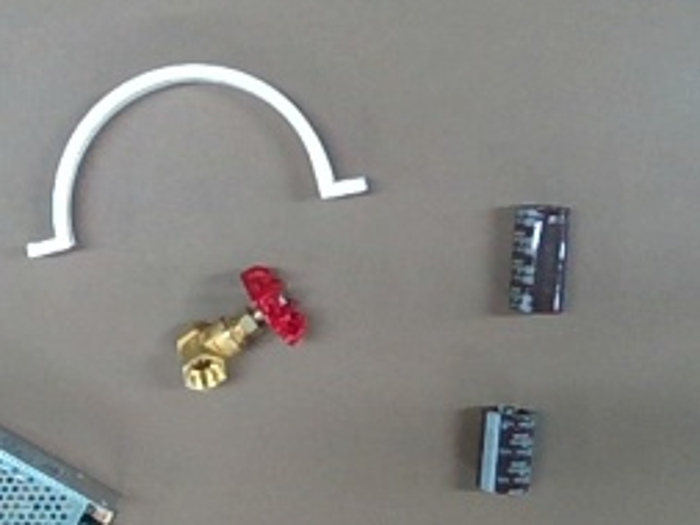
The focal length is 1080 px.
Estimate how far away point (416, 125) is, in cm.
63.1
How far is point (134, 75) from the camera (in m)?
0.637
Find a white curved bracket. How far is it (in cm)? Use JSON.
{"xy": [195, 73], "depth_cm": 61.9}
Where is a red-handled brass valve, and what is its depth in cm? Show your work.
Location: (206, 344)
Edges: (179, 356), (288, 297)
Apparent span = sqrt((288 - 179)^2 + (356 - 297)^2) = 124 px
Actual span: about 7.3 cm
Distance from the camera = focal length * actual span / apparent span = 1080 * 7.3 / 124 = 63.6 cm
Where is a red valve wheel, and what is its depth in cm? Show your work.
Location: (272, 302)
Edges: (251, 270), (299, 341)
Apparent span = sqrt((299 - 251)^2 + (341 - 270)^2) = 86 px
Actual span: about 4.8 cm
Distance from the camera = focal length * actual span / apparent span = 1080 * 4.8 / 86 = 60.3 cm
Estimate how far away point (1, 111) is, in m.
0.640
